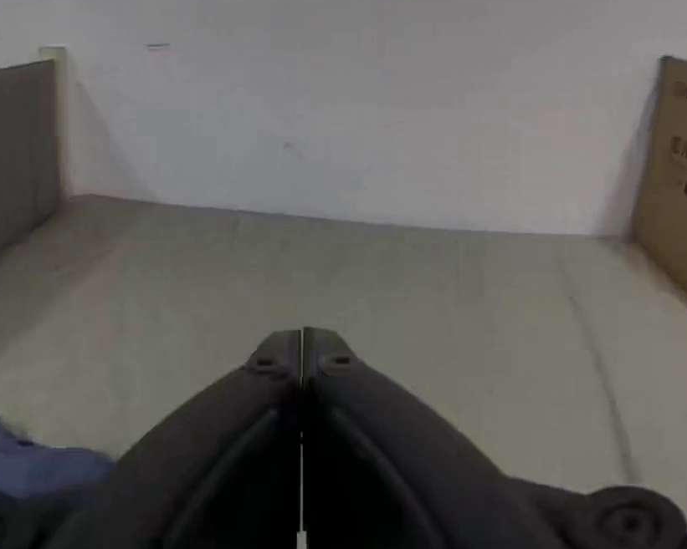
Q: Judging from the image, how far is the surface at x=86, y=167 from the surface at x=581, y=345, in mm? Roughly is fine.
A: 1177 mm
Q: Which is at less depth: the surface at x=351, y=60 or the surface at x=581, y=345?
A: the surface at x=581, y=345
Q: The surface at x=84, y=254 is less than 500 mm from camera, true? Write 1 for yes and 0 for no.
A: 0
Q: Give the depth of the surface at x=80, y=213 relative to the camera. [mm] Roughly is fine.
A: 1018 mm
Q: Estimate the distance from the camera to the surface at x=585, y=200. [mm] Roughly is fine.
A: 1151 mm
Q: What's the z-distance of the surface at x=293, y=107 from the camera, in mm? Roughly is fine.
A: 1021 mm
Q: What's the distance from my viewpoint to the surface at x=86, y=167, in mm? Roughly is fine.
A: 1086 mm
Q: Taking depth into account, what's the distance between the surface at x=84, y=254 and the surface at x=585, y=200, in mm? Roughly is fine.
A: 1191 mm
